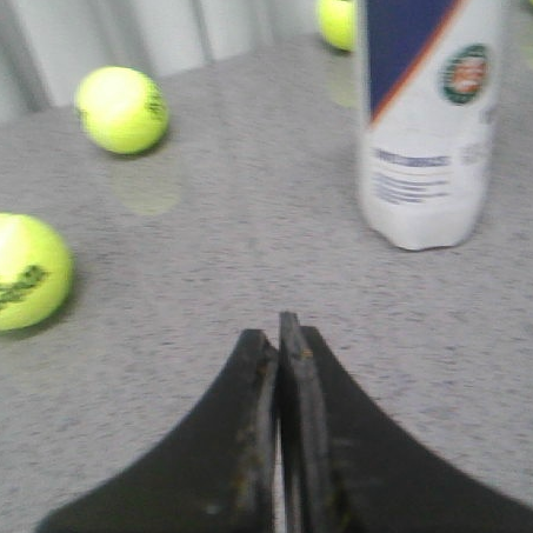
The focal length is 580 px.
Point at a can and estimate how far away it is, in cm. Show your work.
Pixel: (428, 108)
Edge pixels: (360, 114), (494, 114)
Size in pixels = 494 - 360 = 134 px
Physical size ≈ 6.7 cm
Distance from the camera = focal length × physical size / size in pixels = 580 × 6.7 / 134 = 29.0 cm
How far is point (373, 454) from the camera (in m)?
0.070
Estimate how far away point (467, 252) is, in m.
0.339
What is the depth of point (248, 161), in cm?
44.8
